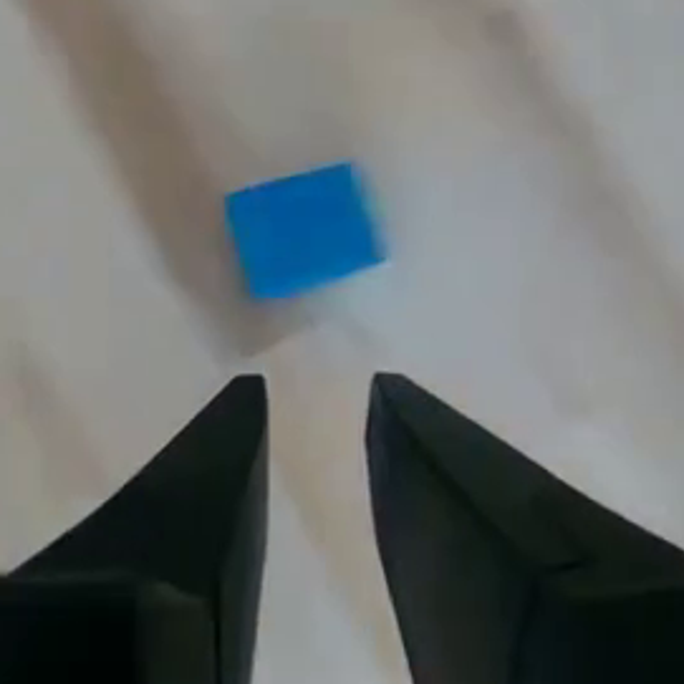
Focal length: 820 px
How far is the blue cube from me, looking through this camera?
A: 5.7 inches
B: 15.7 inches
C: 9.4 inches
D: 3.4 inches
C: 9.4 inches
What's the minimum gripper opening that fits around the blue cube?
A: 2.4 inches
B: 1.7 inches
B: 1.7 inches
